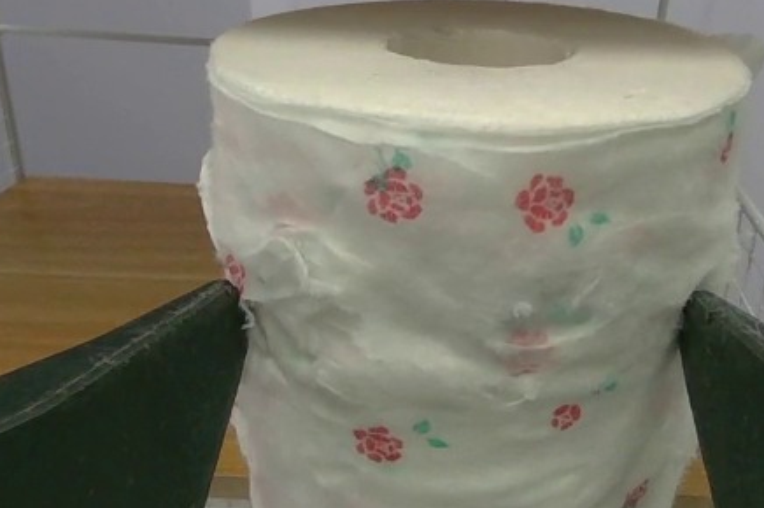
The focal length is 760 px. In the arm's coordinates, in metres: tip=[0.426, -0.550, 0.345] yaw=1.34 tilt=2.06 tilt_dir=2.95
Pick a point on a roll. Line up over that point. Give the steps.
Roll: pixel (472, 193)
Spot straight below the gripper: (460, 302)
Error right in the picture ≈ 0.001 m
Error up in the picture ≈ -0.033 m (measured in the arm's xy plane; from this camera angle, the point appears above the landing spot)
Picture right, in the arm's axes = (cos(yaw), sin(yaw)) = (cos(1.34), sin(1.34)) = (0.229, 0.973)
Picture up, in the arm's axes = (-sin(yaw), cos(yaw)) = (-0.973, 0.229)
Move = error right · picture right + error up · picture up = 0.001 · (0.229, 0.973) + (-0.033) · (-0.973, 0.229) = (0.032, -0.007) m
Goal = tip + move = (0.426, -0.550) + (0.032, -0.007) = (0.458, -0.557) m
Length of the move = √(0.032² + (-0.007)²) = 0.033 m
Lined up before moving (within 0.02 m)? 0.033 ≥ 0.02, so no
